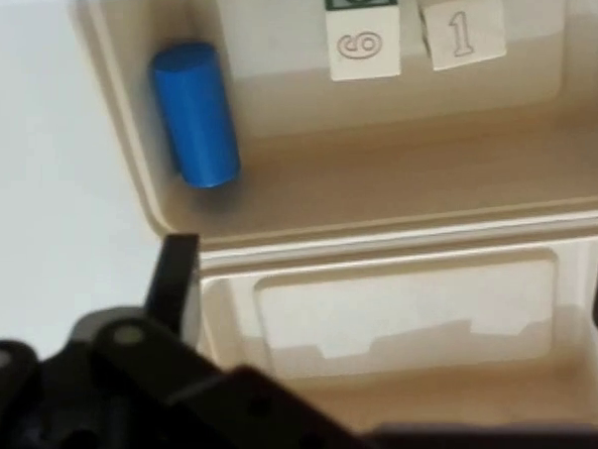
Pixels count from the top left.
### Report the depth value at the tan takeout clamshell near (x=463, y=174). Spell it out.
Thirty-seven centimetres.

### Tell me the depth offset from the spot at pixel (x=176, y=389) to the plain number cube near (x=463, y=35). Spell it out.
Twenty-four centimetres.

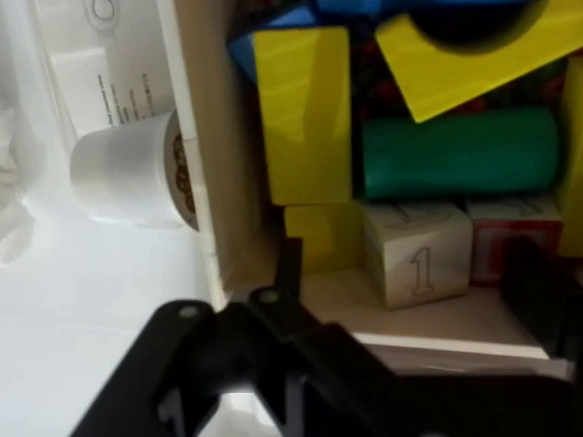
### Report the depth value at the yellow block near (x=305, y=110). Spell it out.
Sixteen centimetres.

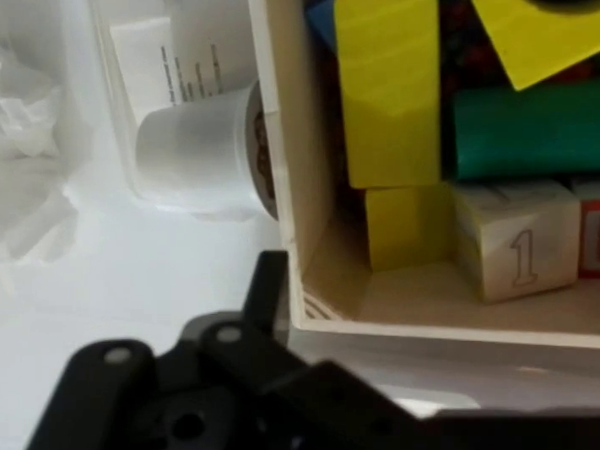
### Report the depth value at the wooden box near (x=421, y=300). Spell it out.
Twenty centimetres.

